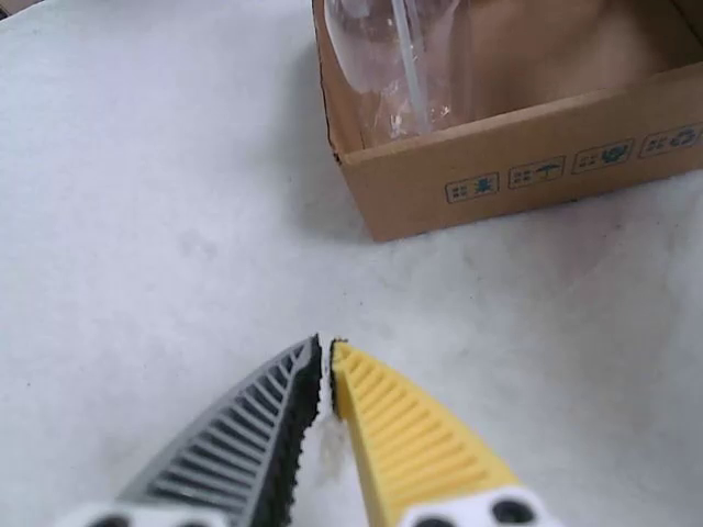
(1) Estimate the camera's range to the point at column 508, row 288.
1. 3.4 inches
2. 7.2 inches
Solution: 2.
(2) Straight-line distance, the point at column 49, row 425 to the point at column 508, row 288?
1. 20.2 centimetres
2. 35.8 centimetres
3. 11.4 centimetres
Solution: 1.
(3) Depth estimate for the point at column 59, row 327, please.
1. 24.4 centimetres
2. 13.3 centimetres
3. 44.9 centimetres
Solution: 1.
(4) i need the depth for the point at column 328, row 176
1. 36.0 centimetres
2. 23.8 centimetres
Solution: 2.
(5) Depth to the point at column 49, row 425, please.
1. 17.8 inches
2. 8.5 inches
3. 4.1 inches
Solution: 2.
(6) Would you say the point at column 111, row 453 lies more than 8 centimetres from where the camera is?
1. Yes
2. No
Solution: 1.
